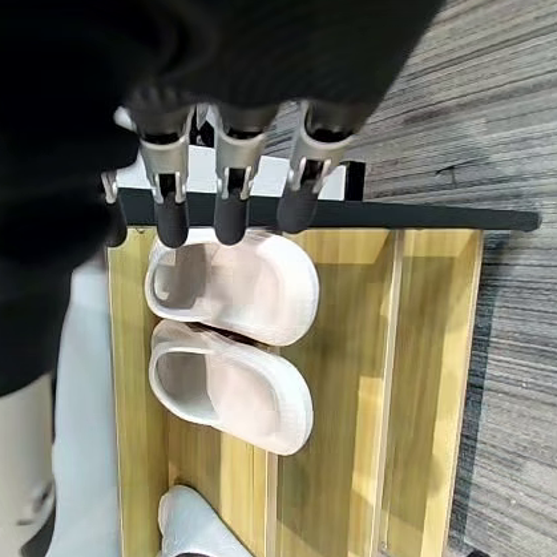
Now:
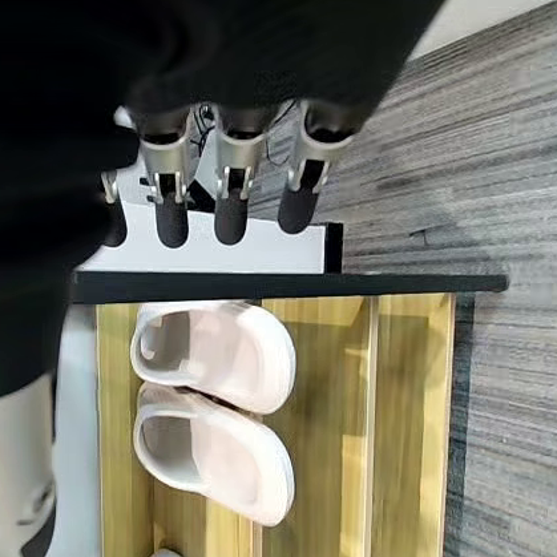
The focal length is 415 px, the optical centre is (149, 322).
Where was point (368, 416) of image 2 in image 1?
[387, 358]
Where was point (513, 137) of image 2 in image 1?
[554, 62]
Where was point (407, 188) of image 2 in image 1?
[435, 121]
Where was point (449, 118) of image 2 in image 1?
[486, 42]
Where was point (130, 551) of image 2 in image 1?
[146, 486]
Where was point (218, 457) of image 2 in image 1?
[234, 393]
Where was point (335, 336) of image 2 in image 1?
[356, 275]
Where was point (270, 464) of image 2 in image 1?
[287, 397]
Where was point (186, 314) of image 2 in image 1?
[202, 248]
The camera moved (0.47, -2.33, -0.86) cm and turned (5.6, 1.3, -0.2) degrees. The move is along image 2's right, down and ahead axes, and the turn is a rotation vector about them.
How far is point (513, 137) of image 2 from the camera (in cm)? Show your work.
Same point in image 1: (554, 62)
Lens distortion: too large to triangulate
Depth ~ 56.1 cm
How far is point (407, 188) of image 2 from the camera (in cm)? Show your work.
Same point in image 1: (435, 121)
Lens distortion: small
Without the rotation = (435, 121) rotated by (-5.6, -1.3, 0.2) degrees = (411, 172)
Shift in y = 172 - 188 = -16 px
Pixels from centre = 172 - 322 = -150 px
Depth = (focal length * move down - pixels from centre * move ahead) / shift = (415 * (-2.33) - (-150) * (-0.86)) / (-16) = (-966.95 - 129) / (-16) = -1095.95 / (-16) = 68.5 cm
